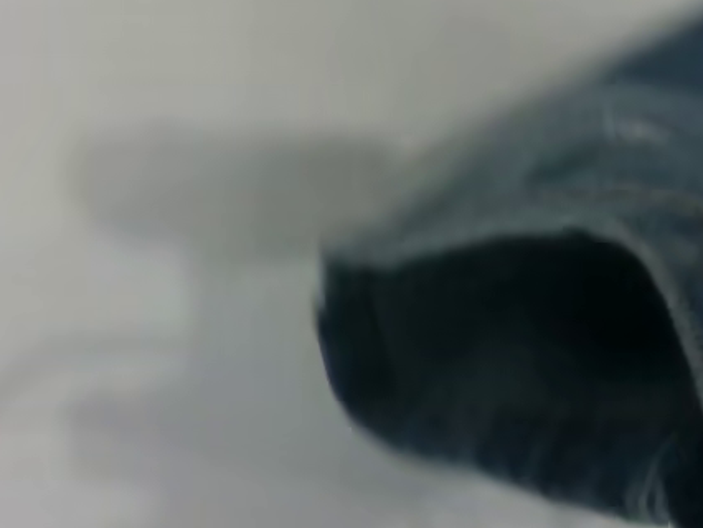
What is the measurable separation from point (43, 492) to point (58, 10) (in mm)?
133

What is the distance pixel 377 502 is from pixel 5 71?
0.521 feet

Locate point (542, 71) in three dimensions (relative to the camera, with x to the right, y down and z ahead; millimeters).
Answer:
(56, -57, 295)

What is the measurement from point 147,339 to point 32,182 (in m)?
0.053

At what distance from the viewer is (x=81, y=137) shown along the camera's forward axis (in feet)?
0.947

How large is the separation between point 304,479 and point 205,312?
0.182 ft

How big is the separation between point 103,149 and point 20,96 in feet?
0.085

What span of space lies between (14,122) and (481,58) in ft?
0.434

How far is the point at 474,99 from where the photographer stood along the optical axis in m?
0.294

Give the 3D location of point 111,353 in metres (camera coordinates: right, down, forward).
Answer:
(-0.067, 0.025, 0.289)

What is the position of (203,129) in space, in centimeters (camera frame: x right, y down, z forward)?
(-4.2, -3.8, 29.0)

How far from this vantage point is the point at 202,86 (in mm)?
290

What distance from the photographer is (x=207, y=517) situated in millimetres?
288

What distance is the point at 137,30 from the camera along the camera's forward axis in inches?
11.40

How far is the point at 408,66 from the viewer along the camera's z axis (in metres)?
0.294

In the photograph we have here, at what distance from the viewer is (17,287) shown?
287 mm

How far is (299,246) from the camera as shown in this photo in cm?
29.1

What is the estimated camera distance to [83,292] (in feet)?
0.946
